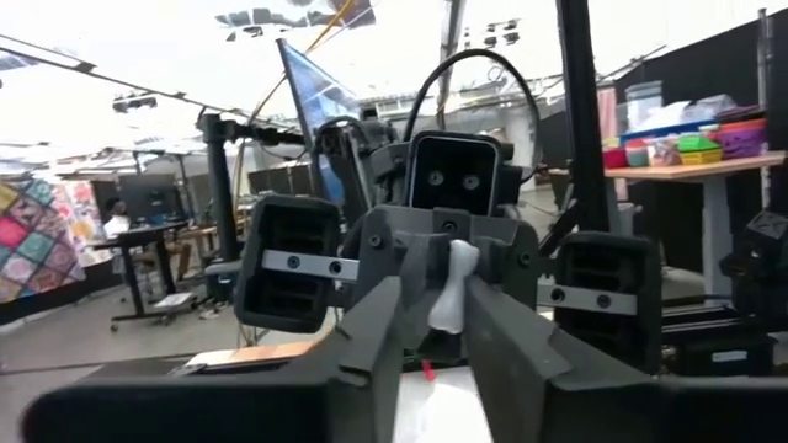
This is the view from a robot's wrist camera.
fingers to the small white bone-shaped trinket at pixel (454, 286) how far
0.006 m
